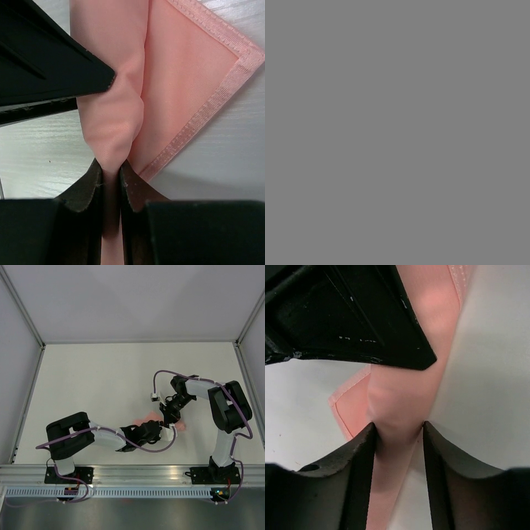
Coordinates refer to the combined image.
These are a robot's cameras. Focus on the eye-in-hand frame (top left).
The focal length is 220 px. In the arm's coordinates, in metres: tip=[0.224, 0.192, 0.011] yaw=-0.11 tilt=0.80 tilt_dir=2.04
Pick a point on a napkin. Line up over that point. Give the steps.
Napkin: at (182, 83)
Where the gripper would land: (117, 159)
Offset right in the picture: about 0.043 m
Offset up in the picture: about 0.053 m
Picture right, in the arm's axes = (cos(yaw), sin(yaw)) = (cos(-0.11), sin(-0.11)) = (0.994, -0.110)
Picture up, in the arm's axes = (-sin(yaw), cos(yaw)) = (0.110, 0.994)
Move = offset right * picture right + offset up * picture up = 0.043 * (0.994, -0.110) + 0.053 * (0.110, 0.994) = (0.049, 0.048) m
Goal = tip + move = (0.224, 0.192) + (0.049, 0.048) = (0.273, 0.240) m
Distance to move = sqrt(0.049^2 + 0.048^2) = 0.069 m
Lined up to begin with (within 0.02 m)? 0.069 >= 0.02, so no
